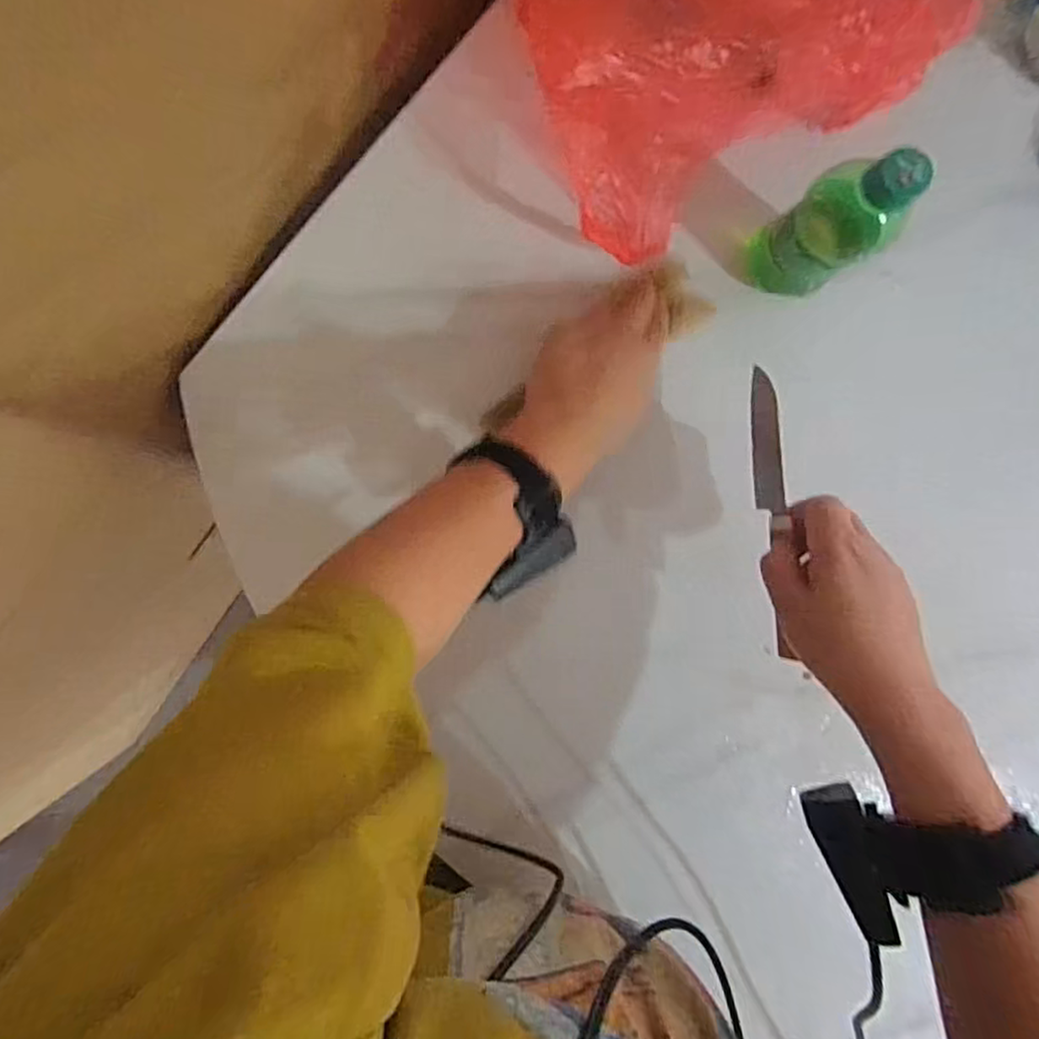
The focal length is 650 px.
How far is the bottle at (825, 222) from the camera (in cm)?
43.2
